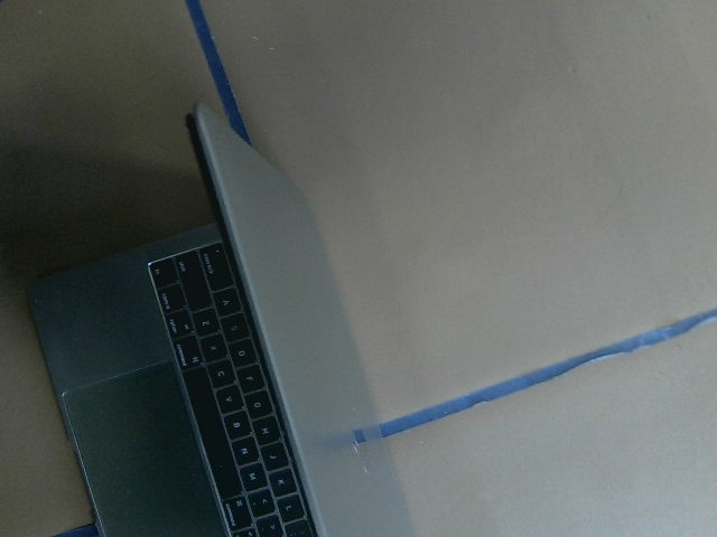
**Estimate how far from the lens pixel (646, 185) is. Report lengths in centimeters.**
~36.7 centimeters.

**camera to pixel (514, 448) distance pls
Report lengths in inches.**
~14.5 inches.

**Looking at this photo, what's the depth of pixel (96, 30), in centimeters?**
~38.6 centimeters.

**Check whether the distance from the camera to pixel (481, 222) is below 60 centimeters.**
Yes.

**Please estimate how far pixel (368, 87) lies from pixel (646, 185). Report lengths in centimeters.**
~20.9 centimeters.

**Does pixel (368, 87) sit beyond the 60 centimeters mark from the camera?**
No.

